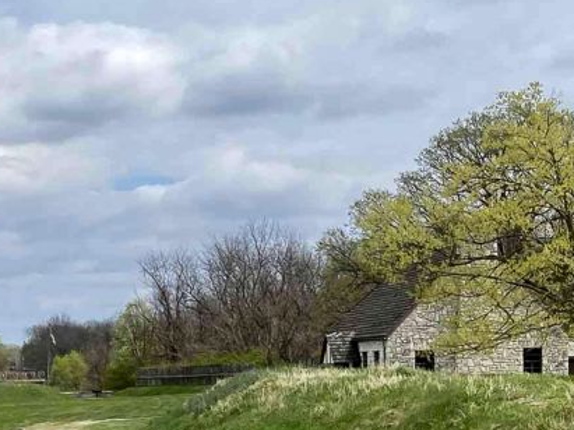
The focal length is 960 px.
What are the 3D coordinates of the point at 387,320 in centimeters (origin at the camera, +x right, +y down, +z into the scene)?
(470, 493, 4439)

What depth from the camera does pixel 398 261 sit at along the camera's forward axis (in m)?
28.2

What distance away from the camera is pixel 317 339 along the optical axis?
6132cm

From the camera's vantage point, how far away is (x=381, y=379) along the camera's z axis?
22.9 metres

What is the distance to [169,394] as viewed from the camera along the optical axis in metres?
54.0

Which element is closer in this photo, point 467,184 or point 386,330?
point 467,184

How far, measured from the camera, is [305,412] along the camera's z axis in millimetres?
22486

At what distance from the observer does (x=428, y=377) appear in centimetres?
2213

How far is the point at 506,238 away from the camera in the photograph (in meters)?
28.7

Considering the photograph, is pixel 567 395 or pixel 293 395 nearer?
pixel 567 395

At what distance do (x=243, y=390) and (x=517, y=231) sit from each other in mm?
9310

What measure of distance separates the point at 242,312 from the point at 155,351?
13405mm

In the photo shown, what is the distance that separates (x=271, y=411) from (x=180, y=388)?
3271cm

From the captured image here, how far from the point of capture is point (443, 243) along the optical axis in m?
27.8

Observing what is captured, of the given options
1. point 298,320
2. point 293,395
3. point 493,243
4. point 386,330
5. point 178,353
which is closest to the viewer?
point 293,395

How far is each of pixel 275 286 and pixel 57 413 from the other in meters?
26.6

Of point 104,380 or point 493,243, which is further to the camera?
point 104,380

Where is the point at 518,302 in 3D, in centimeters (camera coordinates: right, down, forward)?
(683, 256, 2767)

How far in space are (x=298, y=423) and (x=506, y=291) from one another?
8551 mm

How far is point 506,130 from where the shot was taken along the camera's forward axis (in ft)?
89.2

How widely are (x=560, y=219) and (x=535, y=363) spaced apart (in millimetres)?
17821

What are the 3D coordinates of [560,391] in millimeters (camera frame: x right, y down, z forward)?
(5384, 3473, 18309)

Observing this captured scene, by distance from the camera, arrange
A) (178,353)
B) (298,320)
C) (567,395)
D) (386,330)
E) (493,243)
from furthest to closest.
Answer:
(178,353)
(298,320)
(386,330)
(493,243)
(567,395)
